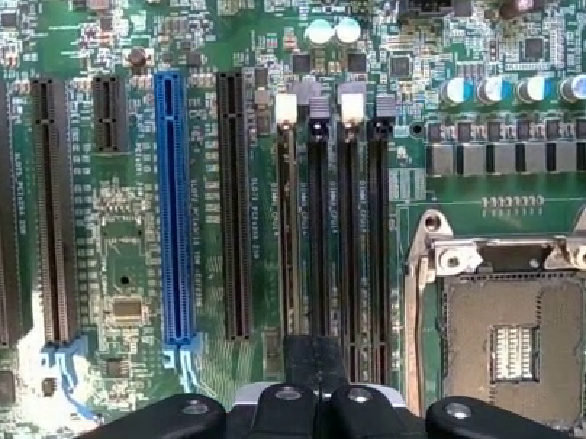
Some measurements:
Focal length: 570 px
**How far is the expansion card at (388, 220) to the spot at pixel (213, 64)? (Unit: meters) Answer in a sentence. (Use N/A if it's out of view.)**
N/A

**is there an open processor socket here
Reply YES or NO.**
YES

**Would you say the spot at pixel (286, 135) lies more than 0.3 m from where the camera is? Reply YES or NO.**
NO

